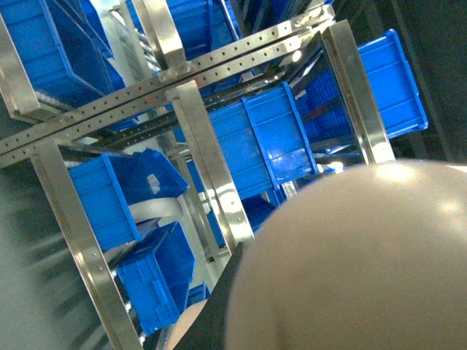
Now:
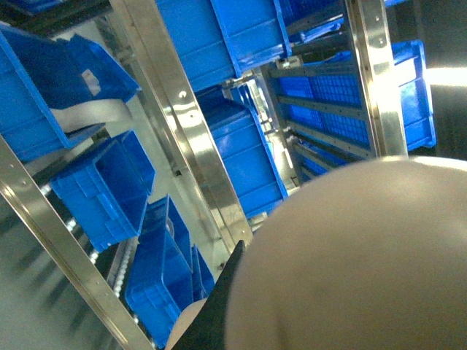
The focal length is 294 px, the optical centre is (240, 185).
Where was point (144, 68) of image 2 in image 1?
[205, 184]
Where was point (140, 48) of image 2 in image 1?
[204, 170]
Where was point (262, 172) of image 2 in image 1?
hidden
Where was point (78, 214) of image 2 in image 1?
[134, 297]
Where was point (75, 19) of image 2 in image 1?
[145, 135]
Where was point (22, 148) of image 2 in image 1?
[105, 240]
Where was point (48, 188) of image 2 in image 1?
[114, 273]
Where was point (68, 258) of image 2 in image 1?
[122, 338]
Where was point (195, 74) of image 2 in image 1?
[242, 186]
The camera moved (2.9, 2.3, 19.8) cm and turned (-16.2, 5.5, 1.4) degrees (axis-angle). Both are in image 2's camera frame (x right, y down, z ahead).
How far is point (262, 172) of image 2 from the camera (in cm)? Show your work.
Match in image 1: hidden, so can't triangulate
Depth by eye ~ 93.1 cm
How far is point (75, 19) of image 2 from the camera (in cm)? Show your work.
Match in image 1: (145, 135)
Lens distortion: too large to triangulate
Depth by eye ~ 129.5 cm
